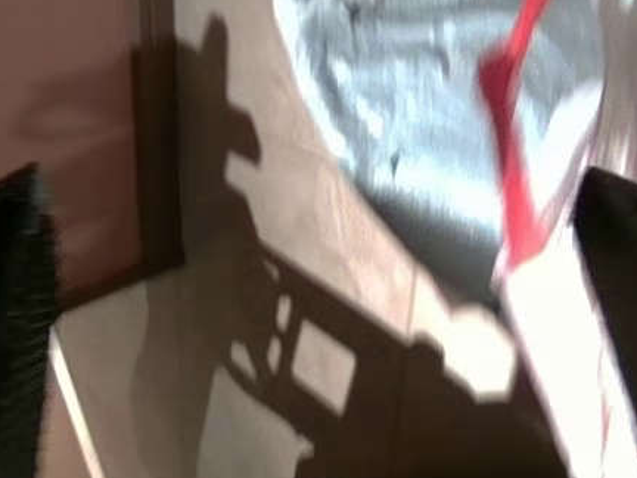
Depth-wise, which is further back, the surface at 143,406 or the surface at 148,255? surface at 143,406
Distance of the surface at 388,344 relative to the surface at 218,53? Use cm. A rough figure will do. Number only. 30
Depth reading at the surface at 422,366? Use cm. A rough figure will do. Number only. 79
